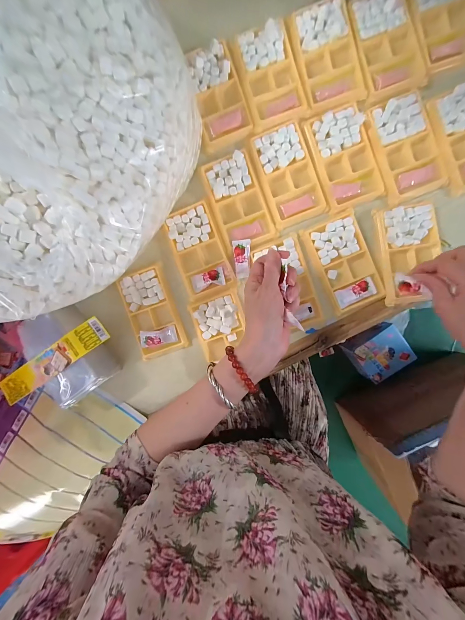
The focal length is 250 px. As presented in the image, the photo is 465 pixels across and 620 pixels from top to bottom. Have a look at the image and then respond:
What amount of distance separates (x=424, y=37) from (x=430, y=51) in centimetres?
1.9

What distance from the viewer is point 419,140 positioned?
0.341 meters

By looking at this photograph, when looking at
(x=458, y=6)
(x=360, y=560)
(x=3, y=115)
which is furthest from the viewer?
(x=458, y=6)

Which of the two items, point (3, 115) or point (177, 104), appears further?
point (177, 104)

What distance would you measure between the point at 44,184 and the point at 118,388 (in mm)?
299

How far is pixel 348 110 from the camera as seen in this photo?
1.122 ft

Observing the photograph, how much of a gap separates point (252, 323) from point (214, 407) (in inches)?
4.05

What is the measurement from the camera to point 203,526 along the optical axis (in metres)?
0.206

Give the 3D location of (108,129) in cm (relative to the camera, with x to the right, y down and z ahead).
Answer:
(-12.3, -17.9, 25.0)

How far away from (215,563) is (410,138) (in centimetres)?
51.3

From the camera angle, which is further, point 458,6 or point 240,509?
point 458,6

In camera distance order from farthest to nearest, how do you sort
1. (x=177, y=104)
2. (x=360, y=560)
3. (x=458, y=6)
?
(x=458, y=6) → (x=177, y=104) → (x=360, y=560)

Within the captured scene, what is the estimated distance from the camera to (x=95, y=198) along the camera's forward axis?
0.851ft

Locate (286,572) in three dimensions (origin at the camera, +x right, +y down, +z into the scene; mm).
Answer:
(36, 175, 168)

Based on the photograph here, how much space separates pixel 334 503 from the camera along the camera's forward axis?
22.5 centimetres

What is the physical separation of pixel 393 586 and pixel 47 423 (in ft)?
1.531

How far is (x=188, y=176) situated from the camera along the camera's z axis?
13.59 inches

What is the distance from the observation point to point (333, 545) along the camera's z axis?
7.63 inches

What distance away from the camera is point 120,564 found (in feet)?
0.558

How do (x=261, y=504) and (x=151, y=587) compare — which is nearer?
(x=151, y=587)

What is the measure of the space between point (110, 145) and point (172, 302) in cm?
20.5

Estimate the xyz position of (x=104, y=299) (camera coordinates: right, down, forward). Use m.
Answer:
(-0.228, -0.019, 0.448)

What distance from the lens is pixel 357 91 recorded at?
341 millimetres
